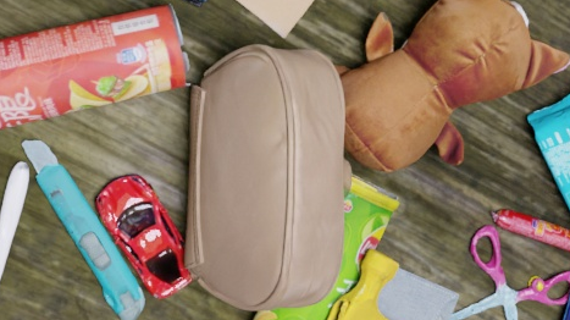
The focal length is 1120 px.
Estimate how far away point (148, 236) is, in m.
0.90
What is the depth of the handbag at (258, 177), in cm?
88.9
